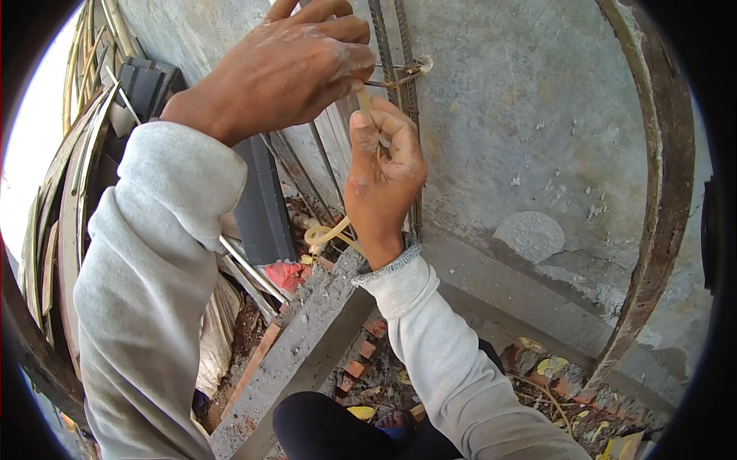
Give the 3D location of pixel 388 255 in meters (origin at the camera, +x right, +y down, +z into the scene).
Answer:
(0.025, 0.017, 0.219)

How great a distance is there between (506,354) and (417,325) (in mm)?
541

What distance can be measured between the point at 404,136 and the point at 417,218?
0.986ft

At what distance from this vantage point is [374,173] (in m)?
0.19

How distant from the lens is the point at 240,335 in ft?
2.46

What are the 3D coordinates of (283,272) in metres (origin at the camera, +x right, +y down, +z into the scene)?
(-0.274, 0.127, 0.807)

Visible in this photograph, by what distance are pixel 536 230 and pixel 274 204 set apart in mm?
661

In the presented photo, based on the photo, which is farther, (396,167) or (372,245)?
(372,245)

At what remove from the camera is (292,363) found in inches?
18.67

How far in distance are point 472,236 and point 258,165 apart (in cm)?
56.9

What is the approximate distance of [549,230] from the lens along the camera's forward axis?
0.29 m

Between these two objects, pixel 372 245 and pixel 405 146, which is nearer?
pixel 405 146

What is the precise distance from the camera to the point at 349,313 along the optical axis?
55.6 cm

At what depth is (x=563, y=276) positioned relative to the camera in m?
0.34

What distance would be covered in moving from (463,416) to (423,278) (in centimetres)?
18.3

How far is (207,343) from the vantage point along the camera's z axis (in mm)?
612

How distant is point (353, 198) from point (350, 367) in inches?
21.73

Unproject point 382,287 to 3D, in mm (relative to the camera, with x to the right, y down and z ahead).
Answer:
(22, 51, 229)

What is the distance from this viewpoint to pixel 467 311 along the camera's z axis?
0.58 metres

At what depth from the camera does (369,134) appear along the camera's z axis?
185mm
